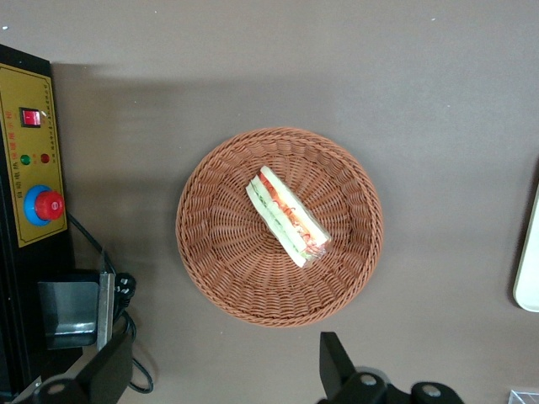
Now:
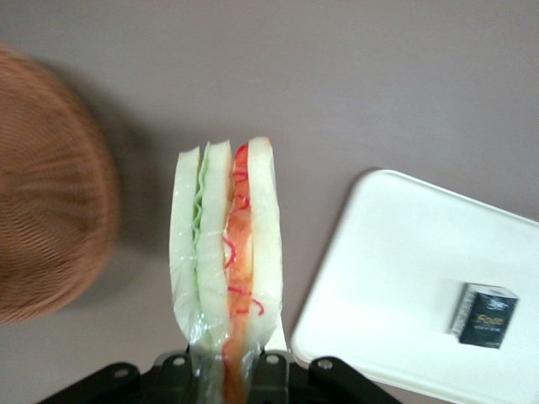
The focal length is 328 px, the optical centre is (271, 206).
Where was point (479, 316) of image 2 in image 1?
out of view
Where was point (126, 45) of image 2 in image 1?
[352, 104]
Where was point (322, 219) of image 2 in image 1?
[520, 191]
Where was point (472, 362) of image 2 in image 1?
out of view
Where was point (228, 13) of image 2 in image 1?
[421, 62]
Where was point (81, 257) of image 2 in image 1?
[349, 262]
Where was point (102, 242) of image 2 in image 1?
[375, 245]
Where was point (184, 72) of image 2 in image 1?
[395, 111]
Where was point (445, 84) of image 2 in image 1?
out of view
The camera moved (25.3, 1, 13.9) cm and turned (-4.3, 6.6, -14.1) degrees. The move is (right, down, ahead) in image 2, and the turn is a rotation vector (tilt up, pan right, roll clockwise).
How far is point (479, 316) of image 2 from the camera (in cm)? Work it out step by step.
Same point in image 1: out of view, so can't triangulate
Depth ≈ 39.6 cm
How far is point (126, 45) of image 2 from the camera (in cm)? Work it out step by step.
Same point in image 1: (352, 104)
Lens distortion: small
Corrected for the turn = (352, 104) rotated by (4.3, -6.6, 14.1) degrees = (340, 98)
Shift in x = 340 - 126 = 214 px
Pixels from centre = 340 - 271 = 69 px
Depth = (focal length * move right - pixels from centre * move ahead) / shift = (328 * 25.3 - 69 * 13.9) / 214 = (8298.4 - 959.1) / 214 = 7339.3 / 214 = 34.3 cm
